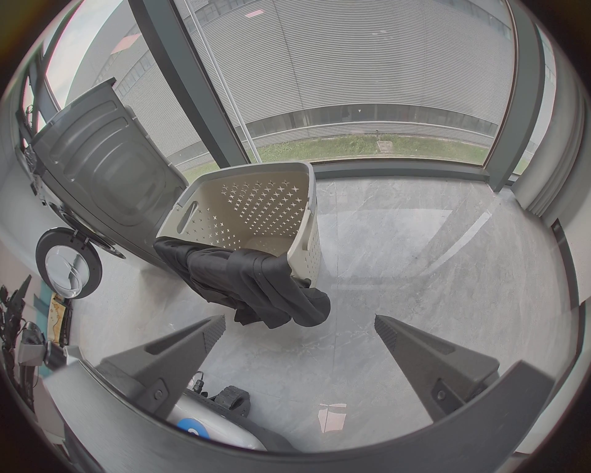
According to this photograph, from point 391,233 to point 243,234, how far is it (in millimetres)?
595

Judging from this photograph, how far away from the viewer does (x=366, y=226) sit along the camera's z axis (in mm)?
614

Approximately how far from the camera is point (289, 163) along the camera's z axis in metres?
0.341

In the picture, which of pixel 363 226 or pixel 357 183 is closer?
pixel 363 226

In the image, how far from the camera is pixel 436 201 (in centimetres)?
58.9

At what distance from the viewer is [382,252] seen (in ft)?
1.777

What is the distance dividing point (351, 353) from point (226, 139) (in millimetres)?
972

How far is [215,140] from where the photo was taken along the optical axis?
1.910 feet

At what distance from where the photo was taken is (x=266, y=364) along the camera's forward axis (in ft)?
1.413

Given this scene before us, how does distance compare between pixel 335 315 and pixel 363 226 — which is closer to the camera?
pixel 335 315

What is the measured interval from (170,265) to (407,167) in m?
1.027

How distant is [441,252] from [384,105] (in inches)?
25.10

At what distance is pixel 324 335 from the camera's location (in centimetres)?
44.6

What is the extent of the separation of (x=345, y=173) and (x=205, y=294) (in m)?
0.788

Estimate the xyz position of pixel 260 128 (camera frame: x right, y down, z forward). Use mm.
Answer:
(-170, -519, 671)

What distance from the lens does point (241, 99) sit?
548mm

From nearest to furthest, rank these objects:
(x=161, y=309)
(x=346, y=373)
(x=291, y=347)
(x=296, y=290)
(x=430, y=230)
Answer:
(x=296, y=290)
(x=346, y=373)
(x=291, y=347)
(x=430, y=230)
(x=161, y=309)

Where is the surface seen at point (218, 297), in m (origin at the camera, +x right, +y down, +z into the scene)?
(-0.208, 0.165, 0.391)

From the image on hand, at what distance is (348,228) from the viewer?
63.0cm

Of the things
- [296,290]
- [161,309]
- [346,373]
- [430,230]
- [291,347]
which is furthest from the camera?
[161,309]

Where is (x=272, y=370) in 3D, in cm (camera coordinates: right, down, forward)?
(-7.5, 43.1, 41.6)

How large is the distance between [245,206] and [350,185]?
0.522m

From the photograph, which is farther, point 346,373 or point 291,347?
point 291,347
